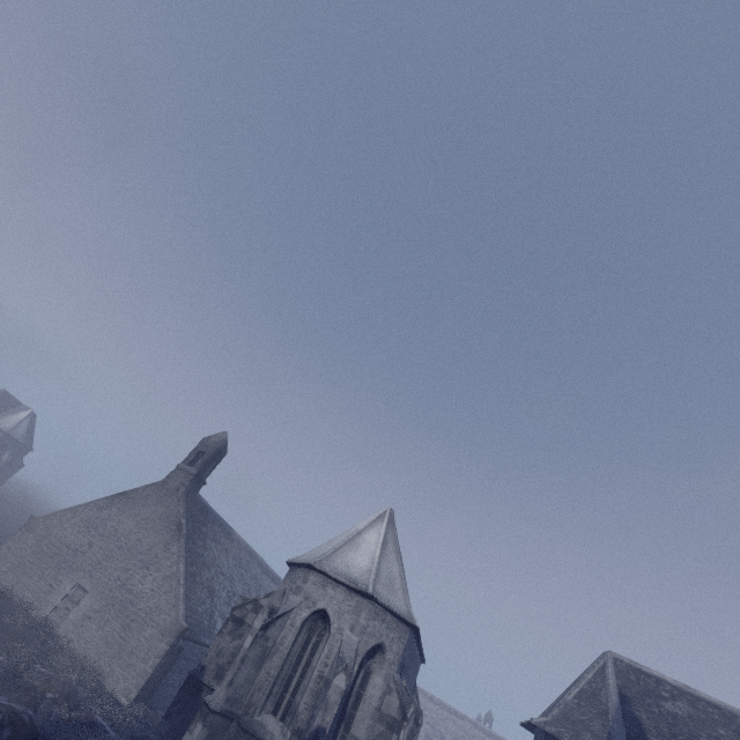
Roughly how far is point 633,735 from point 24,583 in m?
30.5

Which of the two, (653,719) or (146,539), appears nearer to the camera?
(653,719)

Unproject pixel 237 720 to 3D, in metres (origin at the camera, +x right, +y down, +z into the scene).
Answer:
(-4.52, 11.97, 12.62)

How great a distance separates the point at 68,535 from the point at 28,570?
2.29 meters

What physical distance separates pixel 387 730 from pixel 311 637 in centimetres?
404

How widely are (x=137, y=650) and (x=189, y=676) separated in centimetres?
441

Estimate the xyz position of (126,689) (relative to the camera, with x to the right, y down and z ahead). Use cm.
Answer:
(-1064, 1397, 1617)

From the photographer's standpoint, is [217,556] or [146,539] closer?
[146,539]

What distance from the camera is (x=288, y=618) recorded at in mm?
14664

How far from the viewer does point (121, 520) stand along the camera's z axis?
73.5ft

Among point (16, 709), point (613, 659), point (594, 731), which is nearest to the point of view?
point (16, 709)

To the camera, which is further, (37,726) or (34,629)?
(34,629)

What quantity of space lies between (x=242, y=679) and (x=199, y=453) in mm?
15340

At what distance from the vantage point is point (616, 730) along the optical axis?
15.4 metres

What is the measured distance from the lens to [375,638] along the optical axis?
14547mm

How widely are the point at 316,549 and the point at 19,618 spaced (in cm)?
1372

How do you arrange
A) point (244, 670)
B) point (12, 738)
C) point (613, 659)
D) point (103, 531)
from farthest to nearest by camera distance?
point (103, 531)
point (613, 659)
point (244, 670)
point (12, 738)

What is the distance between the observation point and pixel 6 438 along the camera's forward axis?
55531 millimetres

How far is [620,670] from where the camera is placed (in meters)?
18.2

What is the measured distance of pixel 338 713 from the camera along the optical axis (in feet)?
42.7

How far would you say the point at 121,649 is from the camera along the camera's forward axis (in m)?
17.4

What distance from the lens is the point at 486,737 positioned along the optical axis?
55.1 meters

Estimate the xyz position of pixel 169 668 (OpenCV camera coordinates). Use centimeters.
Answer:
(-950, 1415, 1752)
